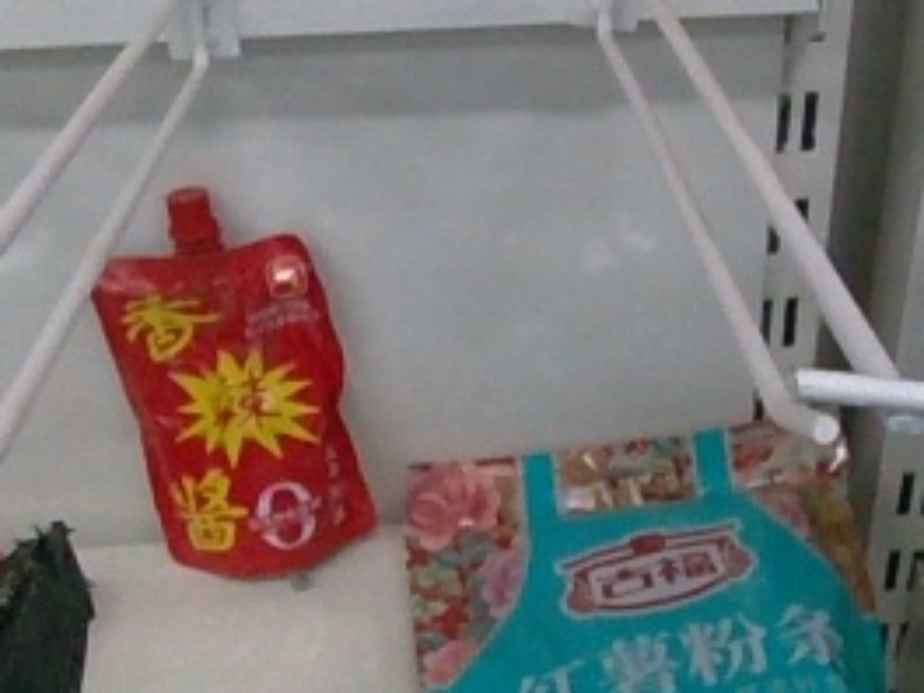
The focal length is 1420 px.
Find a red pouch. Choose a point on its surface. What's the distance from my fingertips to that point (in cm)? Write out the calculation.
Where the fingertips would meet: pixel (657, 605), depth ≈ 10.0 cm
Red pouch: pixel (222, 330), depth ≈ 57.7 cm
Ahead = object depth - fingertip depth = 57.7 - 10.0 = 47.7 cm
Right of the fingertips ≈ -13.6 cm
Down from the fingertips ≈ -0.4 cm
Straight-line distance = √(ahead² + right² + down²) = √(47.7² + (-13.6)² + (-0.4)²) = 49.6 cm
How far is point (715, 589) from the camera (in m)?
0.545
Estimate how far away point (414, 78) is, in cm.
54.0
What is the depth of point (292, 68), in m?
0.530
